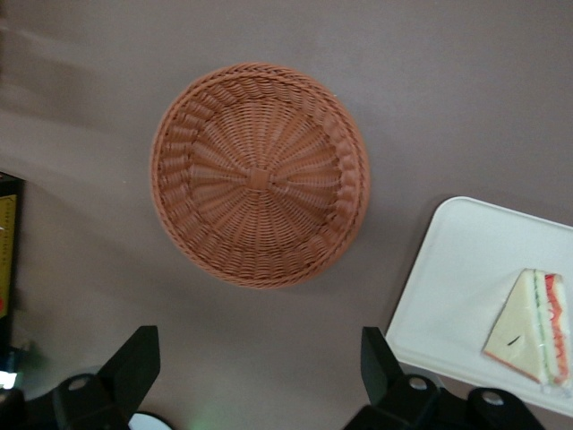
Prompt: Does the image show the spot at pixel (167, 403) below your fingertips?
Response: Yes.

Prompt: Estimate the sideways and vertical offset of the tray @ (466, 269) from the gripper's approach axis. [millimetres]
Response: 265 millimetres right, then 71 millimetres down.

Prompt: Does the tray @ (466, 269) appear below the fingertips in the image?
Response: No.

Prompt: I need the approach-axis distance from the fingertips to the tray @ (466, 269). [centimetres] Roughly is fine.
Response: 32 centimetres.

